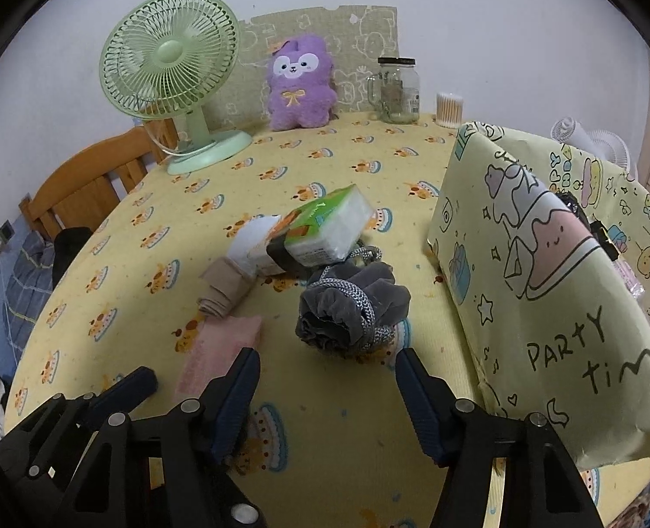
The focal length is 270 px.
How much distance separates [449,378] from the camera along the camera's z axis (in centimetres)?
11.8

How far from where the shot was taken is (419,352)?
0.435 feet

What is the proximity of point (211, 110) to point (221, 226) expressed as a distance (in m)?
0.48

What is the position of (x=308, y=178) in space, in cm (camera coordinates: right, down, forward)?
(-1.8, -9.9, 29.5)

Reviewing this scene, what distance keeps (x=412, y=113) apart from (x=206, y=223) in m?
0.43

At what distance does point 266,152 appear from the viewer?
1.281 ft

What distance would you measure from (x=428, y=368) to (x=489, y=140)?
116 mm

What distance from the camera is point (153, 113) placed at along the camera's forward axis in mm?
286

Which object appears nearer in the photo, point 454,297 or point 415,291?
point 454,297

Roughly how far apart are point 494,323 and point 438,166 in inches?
10.29

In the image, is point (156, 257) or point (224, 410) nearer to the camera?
point (224, 410)

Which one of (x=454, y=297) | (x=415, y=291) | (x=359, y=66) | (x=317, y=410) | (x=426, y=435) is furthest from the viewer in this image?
(x=359, y=66)

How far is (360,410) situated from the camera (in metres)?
0.11

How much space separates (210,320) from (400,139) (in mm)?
375

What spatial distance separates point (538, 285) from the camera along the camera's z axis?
6.4cm

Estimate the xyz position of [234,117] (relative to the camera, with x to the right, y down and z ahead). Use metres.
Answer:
(-0.216, -0.357, 0.551)

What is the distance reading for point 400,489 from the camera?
0.08 metres

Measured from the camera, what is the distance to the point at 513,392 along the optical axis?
0.07 meters

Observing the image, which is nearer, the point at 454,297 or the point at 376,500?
the point at 376,500

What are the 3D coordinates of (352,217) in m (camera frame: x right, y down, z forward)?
(0.015, -0.026, 0.147)

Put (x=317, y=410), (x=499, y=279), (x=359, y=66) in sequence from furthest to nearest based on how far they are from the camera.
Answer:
(x=359, y=66)
(x=317, y=410)
(x=499, y=279)

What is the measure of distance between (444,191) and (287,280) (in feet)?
0.38

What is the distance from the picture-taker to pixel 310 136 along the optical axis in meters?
0.42
